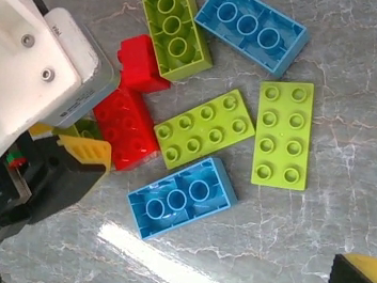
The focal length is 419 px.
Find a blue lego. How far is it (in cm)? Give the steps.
Location: (181, 195)
Edge pixels: (133, 214), (229, 178)
Size in the image = sqrt((229 - 133)^2 + (214 - 178)^2) = 103 px
True size: about 6.7 cm
Depth = focal length * true size / size in the image = 419 * 6.7 / 103 = 27.3 cm
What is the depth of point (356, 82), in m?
0.24
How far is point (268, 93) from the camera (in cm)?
25.8
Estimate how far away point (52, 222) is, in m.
0.33
